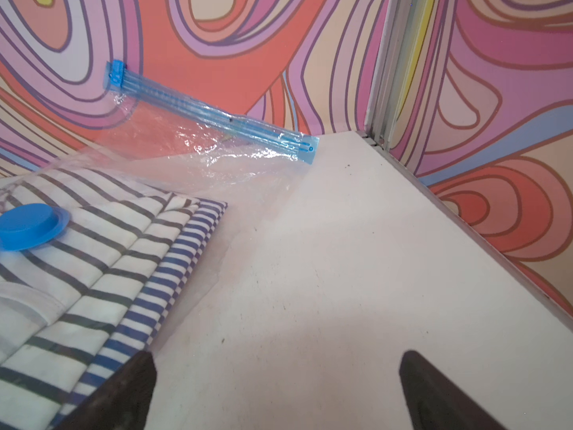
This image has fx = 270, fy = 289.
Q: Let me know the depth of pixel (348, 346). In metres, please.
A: Roughly 0.188 m.
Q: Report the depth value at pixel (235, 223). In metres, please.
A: Roughly 0.277 m.
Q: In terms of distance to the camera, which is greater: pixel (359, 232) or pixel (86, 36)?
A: Pixel (86, 36).
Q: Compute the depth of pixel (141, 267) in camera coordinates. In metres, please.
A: 0.189 m.
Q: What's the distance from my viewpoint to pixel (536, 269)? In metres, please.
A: 0.267 m from the camera.
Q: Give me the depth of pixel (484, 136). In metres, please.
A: About 0.290 m from the camera.
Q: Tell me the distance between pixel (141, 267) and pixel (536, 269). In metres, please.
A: The distance is about 0.357 m.
